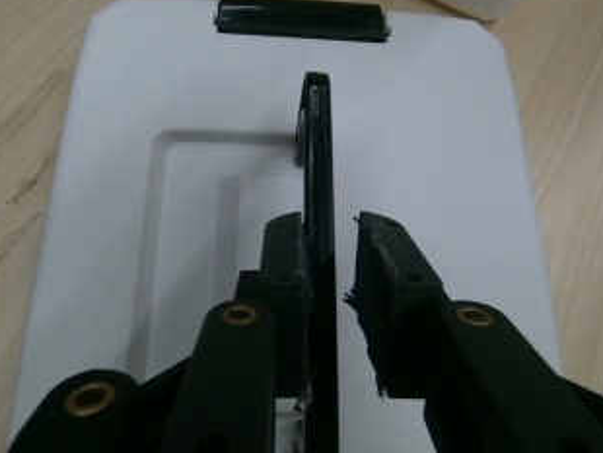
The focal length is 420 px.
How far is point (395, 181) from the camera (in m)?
0.158
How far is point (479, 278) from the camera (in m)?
0.151
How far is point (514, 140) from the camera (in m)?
0.167
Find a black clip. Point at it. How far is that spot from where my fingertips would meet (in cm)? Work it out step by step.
Where the fingertips would meet: at (329, 248), depth ≈ 11.4 cm
Black clip: at (300, 16), depth ≈ 17.1 cm
Forward = object depth − fingertip depth = 17.1 − 11.4 = 5.7 cm
Right of the fingertips ≈ -0.7 cm
Down from the fingertips ≈ -9.0 cm
Distance = √(forward² + right² + down²) = √(5.7² + (-0.7)² + (-9.0)²) = 10.7 cm
